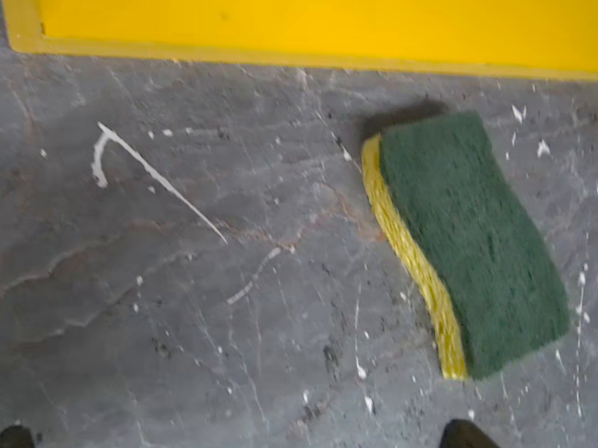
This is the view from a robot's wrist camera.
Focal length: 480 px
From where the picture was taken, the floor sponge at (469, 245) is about 22 cm away.
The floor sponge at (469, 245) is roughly 7 cm across.
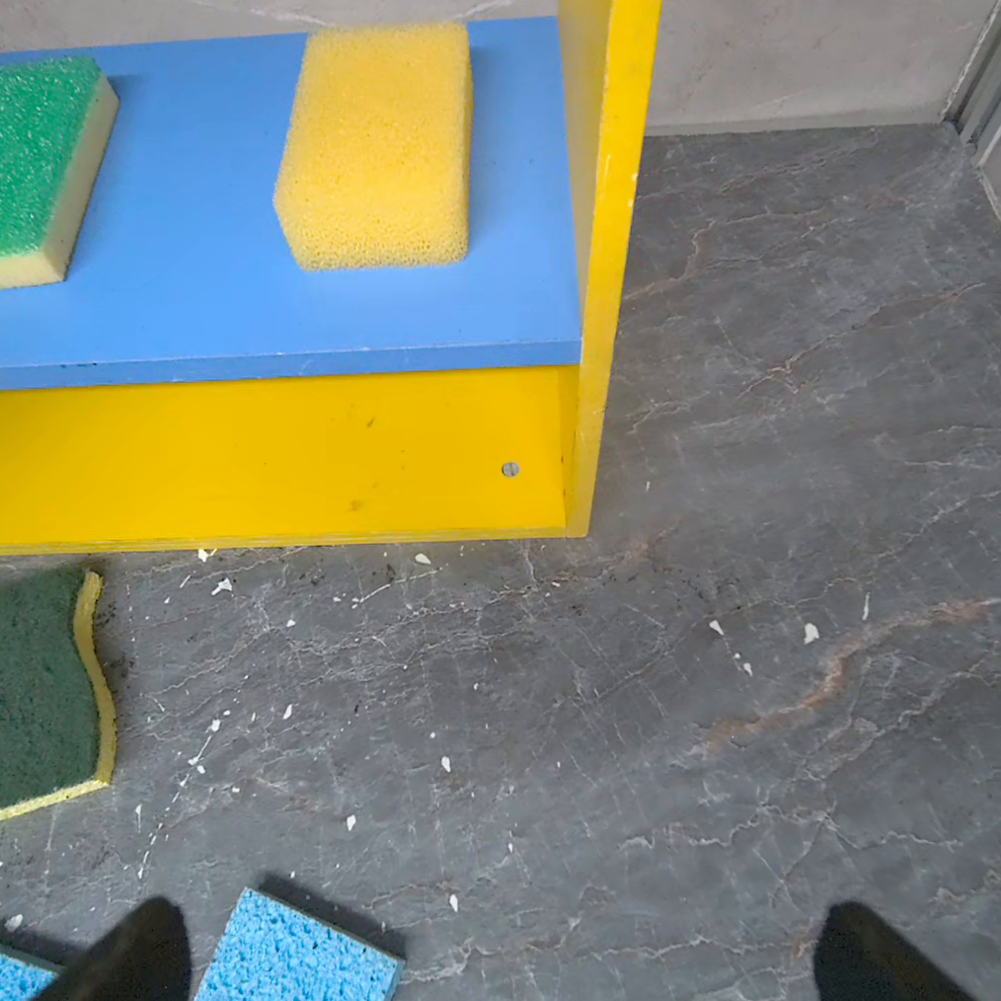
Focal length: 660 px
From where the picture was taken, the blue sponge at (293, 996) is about 27 cm away.
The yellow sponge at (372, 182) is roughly 7 cm across.
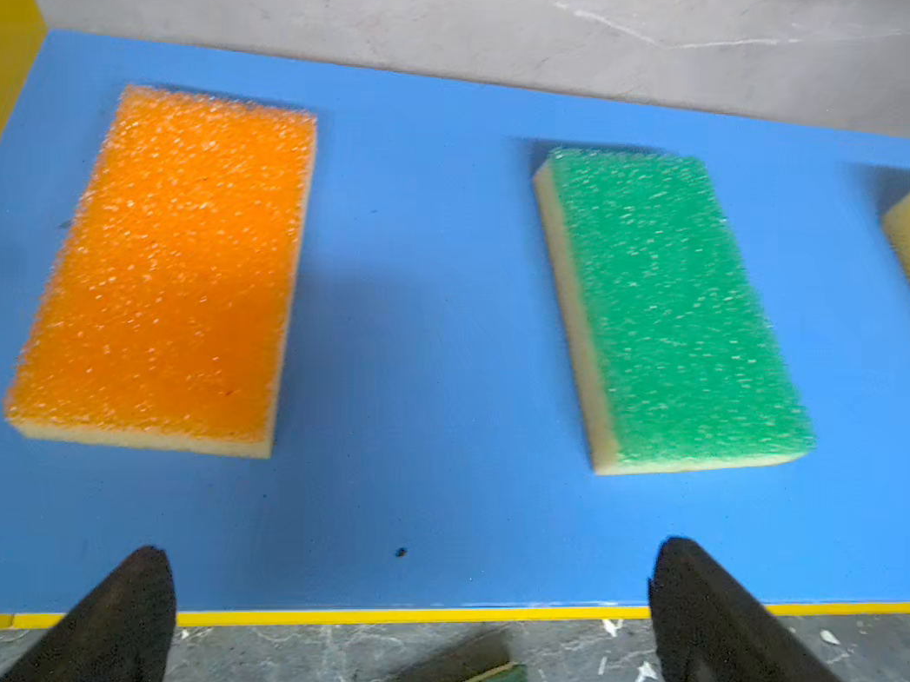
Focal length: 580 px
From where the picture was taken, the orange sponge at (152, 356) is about 17 cm away.
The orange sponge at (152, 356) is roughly 7 cm across.
